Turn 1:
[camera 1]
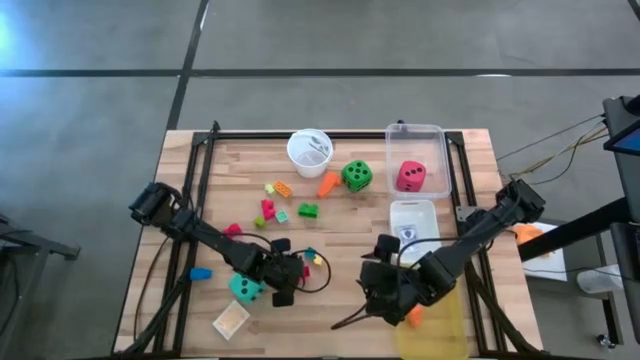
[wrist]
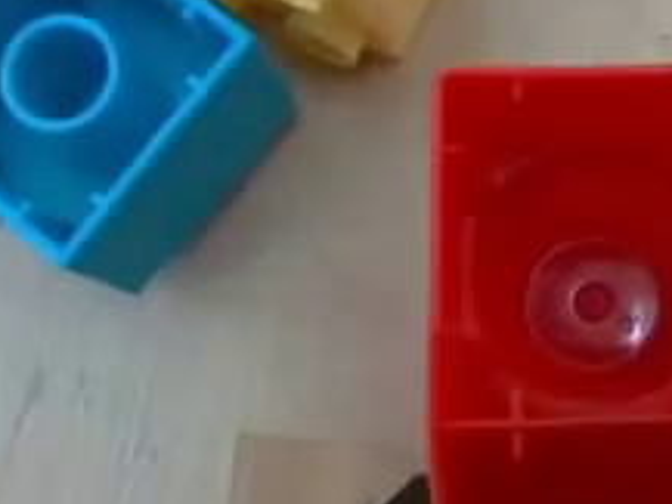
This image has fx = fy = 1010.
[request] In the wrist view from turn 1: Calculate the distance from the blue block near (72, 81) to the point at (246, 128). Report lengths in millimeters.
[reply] Measured in 3D, the distance from the blue block near (72, 81) to the point at (246, 128) is 19 millimeters.
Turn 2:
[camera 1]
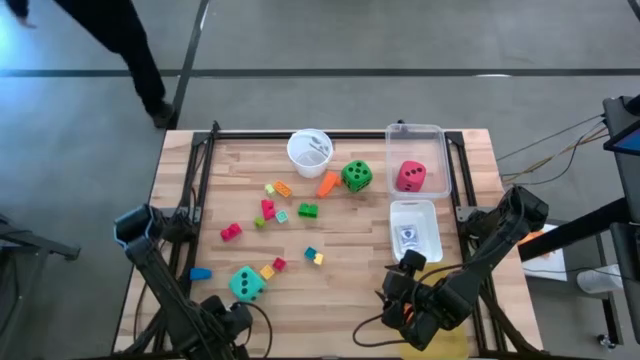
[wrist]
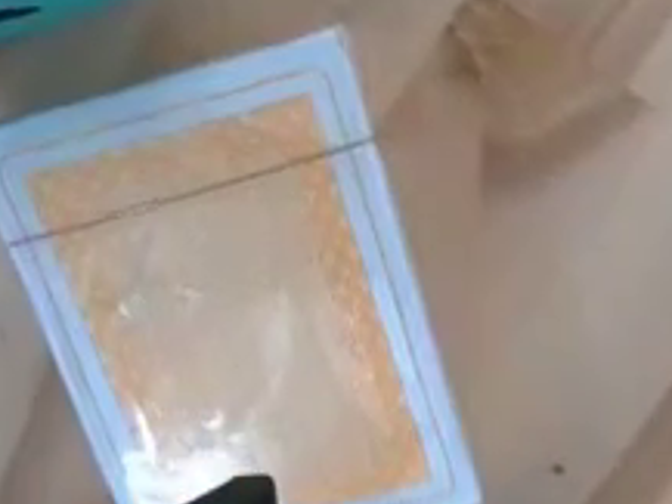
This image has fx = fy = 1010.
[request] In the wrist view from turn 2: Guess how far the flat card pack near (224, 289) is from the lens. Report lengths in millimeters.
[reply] In camera coordinates, the flat card pack near (224, 289) has a depth of 180 millimeters.
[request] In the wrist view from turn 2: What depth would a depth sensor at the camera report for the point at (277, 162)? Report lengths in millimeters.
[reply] The point at (277, 162) appears at a camera distance of 175 millimeters.
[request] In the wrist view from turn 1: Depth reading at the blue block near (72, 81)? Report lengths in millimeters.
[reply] Seen from the camera, the blue block near (72, 81) lies at a depth of 121 millimeters.
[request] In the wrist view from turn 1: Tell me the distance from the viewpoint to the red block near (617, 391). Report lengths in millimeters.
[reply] The camera's distance to the red block near (617, 391) comes out to 88 millimeters.
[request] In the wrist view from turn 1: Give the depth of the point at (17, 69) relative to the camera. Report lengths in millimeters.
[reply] The camera's distance to the point at (17, 69) comes out to 118 millimeters.
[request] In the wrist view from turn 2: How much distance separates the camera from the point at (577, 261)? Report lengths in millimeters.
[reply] The estimated depth of the point at (577, 261) from the camera is 189 millimeters.
